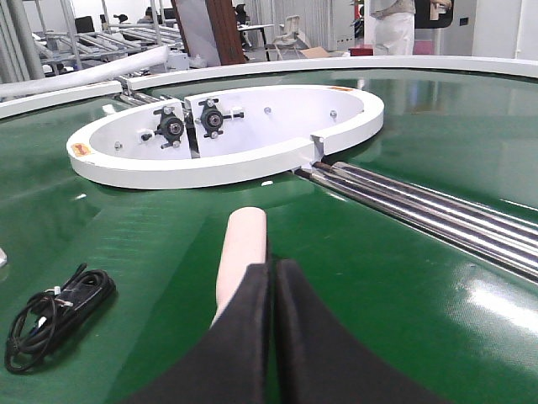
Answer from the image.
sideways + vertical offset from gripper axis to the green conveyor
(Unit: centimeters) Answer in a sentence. Aiming the tool tip at the green conveyor without moving forward requires 14.7 cm to the right and 14.8 cm down.
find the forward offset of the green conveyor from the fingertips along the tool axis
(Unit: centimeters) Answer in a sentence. The forward offset of the green conveyor from the gripper's fingertips along the tool axis is 17.4 cm.
